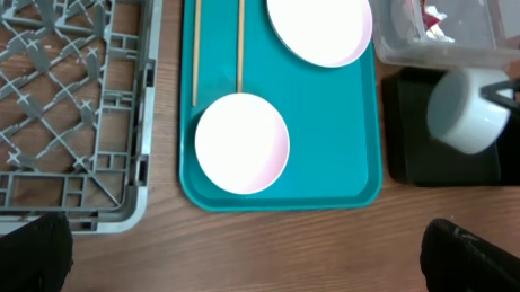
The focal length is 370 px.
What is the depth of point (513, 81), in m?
0.428
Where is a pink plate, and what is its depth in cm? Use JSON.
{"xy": [243, 135], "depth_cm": 46.5}
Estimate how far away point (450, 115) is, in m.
0.465
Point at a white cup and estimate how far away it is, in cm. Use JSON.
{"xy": [466, 118], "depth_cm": 44.0}
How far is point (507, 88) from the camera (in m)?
0.429
